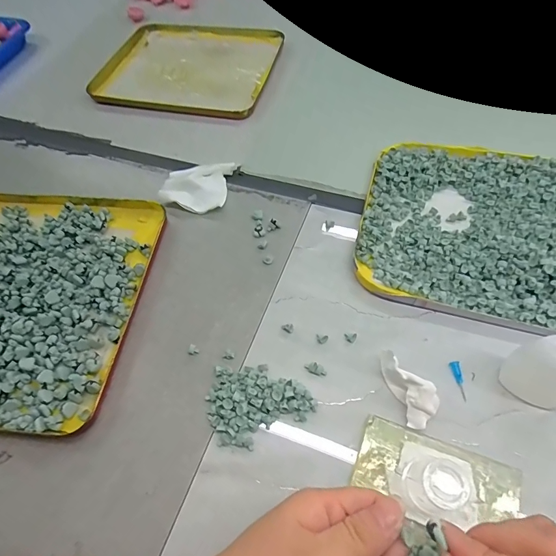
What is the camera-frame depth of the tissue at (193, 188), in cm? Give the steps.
Opposite edges: (159, 200), (239, 166)
Physical size across the line of sight ≈ 9.9 cm
Size in pixels = √((239 − 159)² + (200 − 166)²) = 87 px
Focal length ≈ 380 px
Depth = focal length × physical size / size in pixels = 380 × 9.9 / 87 = 43.2 cm
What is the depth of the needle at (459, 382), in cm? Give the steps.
Opposite edges: (453, 361), (464, 401)
Physical size across the line of sight ≈ 3.2 cm
Size in pixels = √((464 − 453)² + (401 − 361)²) = 41 px
Depth = focal length × physical size / size in pixels = 380 × 3.2 / 41 = 29.7 cm
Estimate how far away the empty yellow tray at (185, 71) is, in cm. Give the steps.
Opposite edges: (103, 66), (270, 75)
Physical size across the line of sight ≈ 24.5 cm
Size in pixels = √((270 − 103)² + (75 − 66)²) = 167 px
Depth = focal length × physical size / size in pixels = 380 × 24.5 / 167 = 55.7 cm
